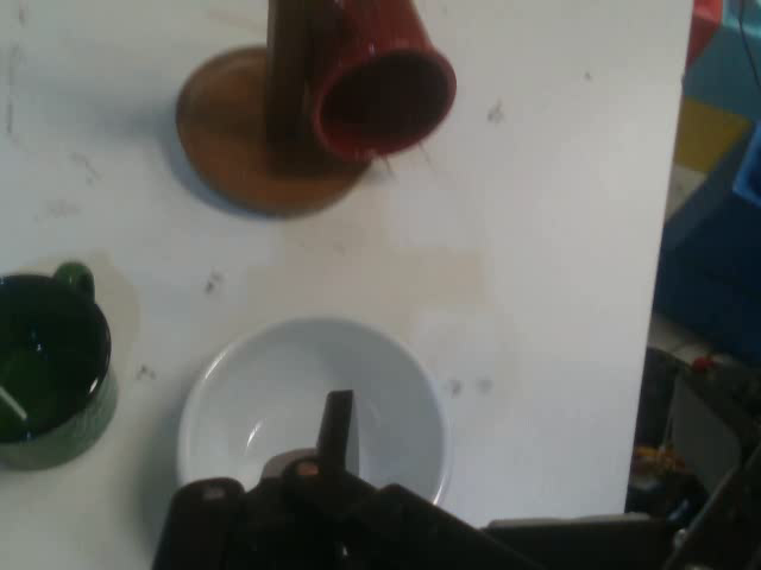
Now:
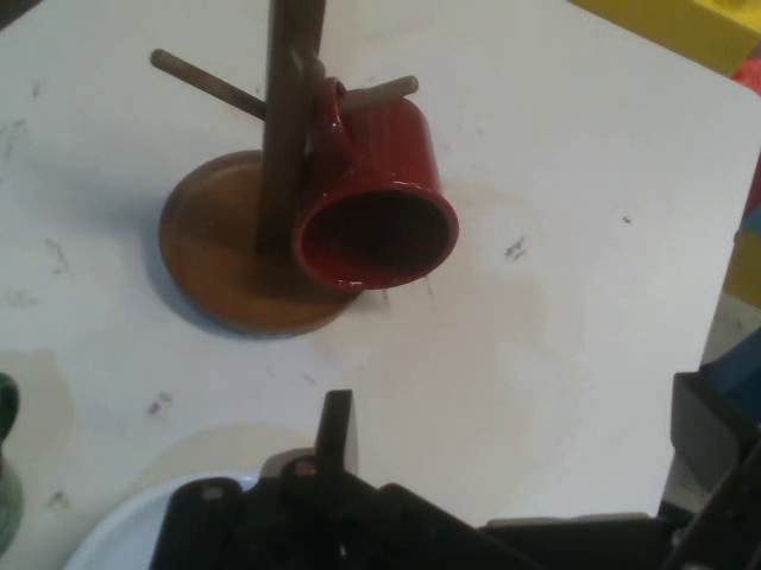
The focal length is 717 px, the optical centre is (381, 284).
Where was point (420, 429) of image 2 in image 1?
[441, 274]
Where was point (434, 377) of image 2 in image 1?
[445, 230]
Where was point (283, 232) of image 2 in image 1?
[293, 115]
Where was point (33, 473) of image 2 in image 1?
[115, 353]
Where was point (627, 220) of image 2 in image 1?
[588, 76]
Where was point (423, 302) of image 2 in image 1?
[424, 167]
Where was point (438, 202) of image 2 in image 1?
[438, 61]
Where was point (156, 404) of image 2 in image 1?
[210, 283]
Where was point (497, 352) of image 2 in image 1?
[495, 202]
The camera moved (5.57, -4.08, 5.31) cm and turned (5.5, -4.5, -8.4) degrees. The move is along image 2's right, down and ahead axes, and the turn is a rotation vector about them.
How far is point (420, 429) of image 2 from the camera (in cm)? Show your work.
Match in image 1: (441, 274)
Lens distortion: small
Corrected for the turn = (441, 274) rotated by (-5.5, 4.5, 8.4) degrees = (494, 356)
Shift in x = 494 - 420 = 74 px
Pixels from centre = 494 - 381 = 113 px
Depth = (focal length · move right - pixels from centre · move ahead) / shift = (717 · 5.57 - 113 · 5.31) / 74 = (3993.69 - 600.03) / 74 = 3393.66 / 74 = 45.9 cm
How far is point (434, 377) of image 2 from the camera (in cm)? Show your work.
Match in image 1: (445, 230)
Lens distortion: small
Corrected for the turn = (445, 230) rotated by (-5.5, 4.5, 8.4) degrees = (504, 313)
Shift in x = 504 - 434 = 70 px
Pixels from centre = 504 - 381 = 123 px
Depth = (focal length · move right - pixels from centre · move ahead) / shift = (717 · 5.57 - 123 · 5.31) / 70 = (3993.69 - 653.13) / 70 = 3340.56 / 70 = 47.7 cm
